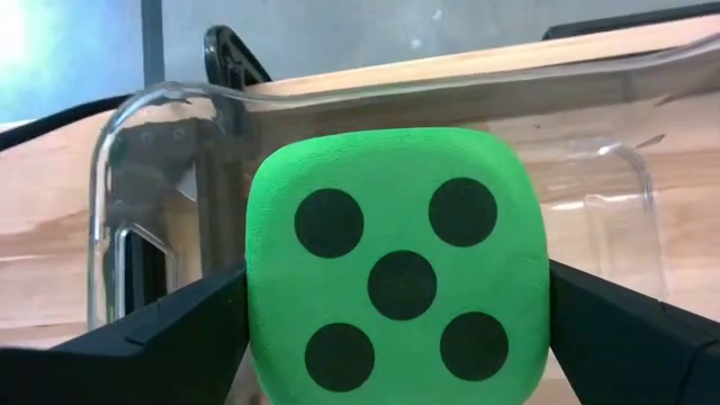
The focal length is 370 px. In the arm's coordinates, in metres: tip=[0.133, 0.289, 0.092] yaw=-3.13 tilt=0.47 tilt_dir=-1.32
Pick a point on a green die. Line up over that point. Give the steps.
Green die: at (398, 277)
Spot straight below the gripper: (396, 269)
Gap right in the image: about 0.001 m
Gap up in the image: about -0.001 m
Image right, in the arm's axes = (cos(yaw), sin(yaw)) = (cos(-3.13), sin(-3.13)) = (-1.000, -0.012)
Image up, in the arm's axes = (-sin(yaw), cos(yaw)) = (0.012, -1.000)
Move = gap right * image right + gap up * image up = 0.001 * (-1.000, -0.012) + (-0.001) * (0.012, -1.000) = (-0.001, 0.001) m
Goal = tip + move = (0.133, 0.289) + (-0.001, 0.001) = (0.132, 0.290) m
Length of the move = sqrt((-0.001)^2 + 0.001^2) = 0.001 m
Lined up before the move (within 0.02 m)? 0.001 < 0.02, so yes
